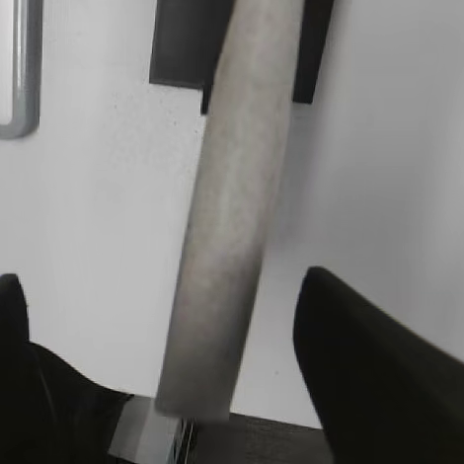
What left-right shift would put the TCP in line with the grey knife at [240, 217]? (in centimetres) It comes to 1.5 centimetres to the right.
